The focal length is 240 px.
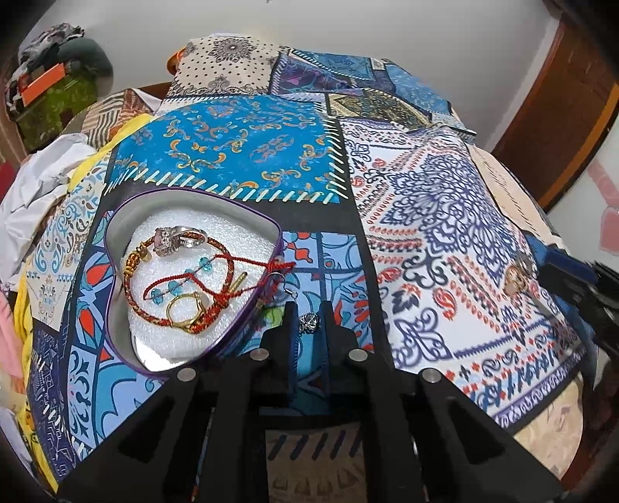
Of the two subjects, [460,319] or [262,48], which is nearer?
[460,319]

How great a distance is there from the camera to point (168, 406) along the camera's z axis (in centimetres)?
5.0

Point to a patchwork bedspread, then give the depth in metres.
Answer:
(248, 151), 0.195 metres

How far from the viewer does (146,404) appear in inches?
1.86

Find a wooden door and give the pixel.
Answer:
(557, 116)

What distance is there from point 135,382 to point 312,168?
7.94 inches

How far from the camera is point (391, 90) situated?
1.687 ft

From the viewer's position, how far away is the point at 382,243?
0.153 meters

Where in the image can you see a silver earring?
(308, 322)

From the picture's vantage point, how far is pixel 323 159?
202mm

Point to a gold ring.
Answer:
(186, 310)

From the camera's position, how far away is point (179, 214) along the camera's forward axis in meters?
0.122

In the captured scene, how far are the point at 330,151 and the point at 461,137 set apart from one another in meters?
0.480

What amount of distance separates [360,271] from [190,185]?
0.135 m

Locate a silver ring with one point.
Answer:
(176, 240)

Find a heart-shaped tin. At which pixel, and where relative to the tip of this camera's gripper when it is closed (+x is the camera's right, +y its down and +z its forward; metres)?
(116,310), offset (-0.093, -0.006, -0.047)

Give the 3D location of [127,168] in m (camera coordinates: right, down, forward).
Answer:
(-0.152, -0.067, 0.146)

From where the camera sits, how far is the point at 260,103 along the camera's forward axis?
28.0cm

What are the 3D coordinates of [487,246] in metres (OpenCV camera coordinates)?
(0.121, -0.002, 0.129)

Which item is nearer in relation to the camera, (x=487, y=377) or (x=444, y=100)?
(x=487, y=377)

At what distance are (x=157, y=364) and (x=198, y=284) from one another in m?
0.044

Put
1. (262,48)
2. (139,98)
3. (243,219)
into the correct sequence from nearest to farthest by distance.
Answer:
(243,219) < (262,48) < (139,98)

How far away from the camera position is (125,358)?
0.240 ft
